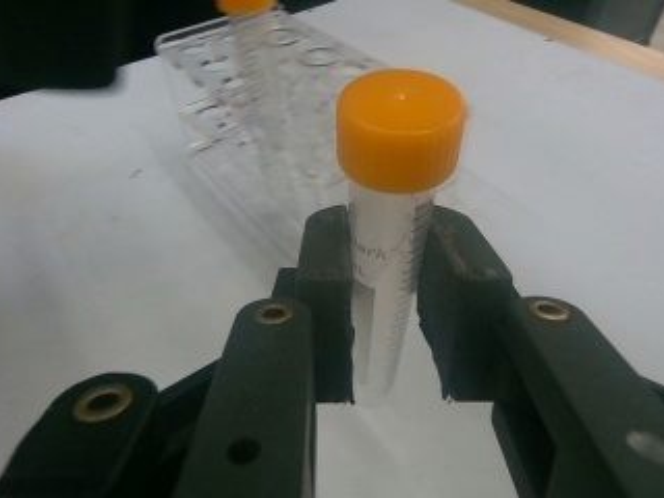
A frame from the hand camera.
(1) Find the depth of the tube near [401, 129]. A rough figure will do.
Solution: 6 cm, roughly.
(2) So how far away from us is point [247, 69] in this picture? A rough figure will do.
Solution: I'd say 18 cm.
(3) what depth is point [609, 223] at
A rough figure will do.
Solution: 24 cm, roughly.
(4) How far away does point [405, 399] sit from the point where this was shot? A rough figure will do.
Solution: Roughly 18 cm from the viewpoint.
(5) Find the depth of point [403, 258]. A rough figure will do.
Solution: I'd say 8 cm.
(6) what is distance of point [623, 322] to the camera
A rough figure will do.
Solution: Somewhere near 20 cm.
